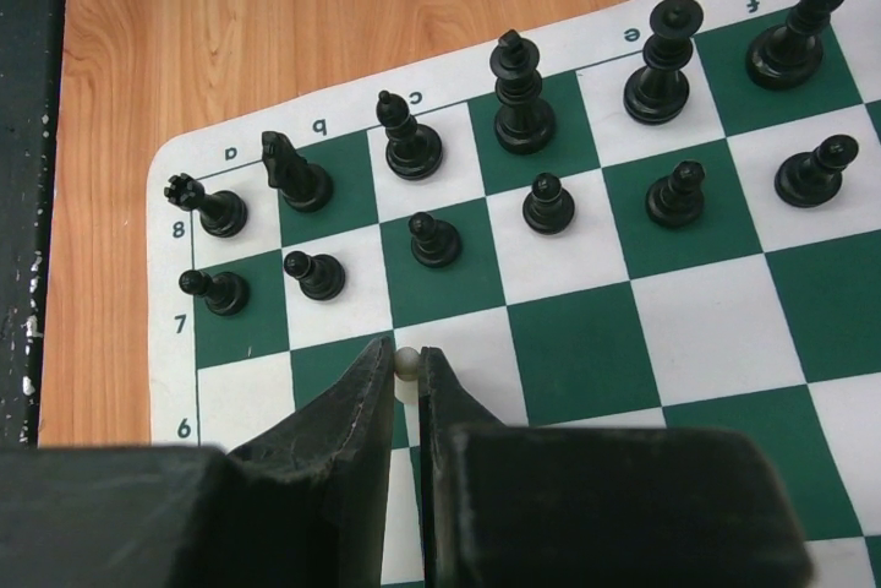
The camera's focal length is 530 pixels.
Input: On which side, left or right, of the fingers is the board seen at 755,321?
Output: Right
